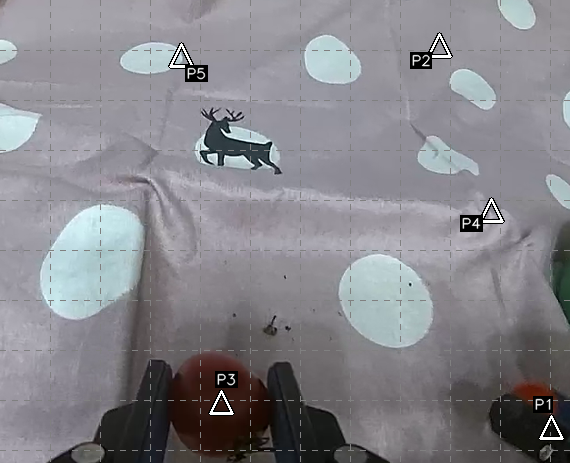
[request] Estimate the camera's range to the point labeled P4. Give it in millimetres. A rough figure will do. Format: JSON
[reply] {"answer_mm": 308}
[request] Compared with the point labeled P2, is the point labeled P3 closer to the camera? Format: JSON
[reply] {"answer": true}
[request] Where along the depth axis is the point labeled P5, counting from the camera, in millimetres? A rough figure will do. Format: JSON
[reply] {"answer_mm": 434}
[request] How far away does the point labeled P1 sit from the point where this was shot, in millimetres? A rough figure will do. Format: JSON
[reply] {"answer_mm": 122}
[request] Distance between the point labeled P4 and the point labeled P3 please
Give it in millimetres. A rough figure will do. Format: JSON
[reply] {"answer_mm": 280}
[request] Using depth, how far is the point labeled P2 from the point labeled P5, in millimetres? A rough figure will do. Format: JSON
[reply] {"answer_mm": 328}
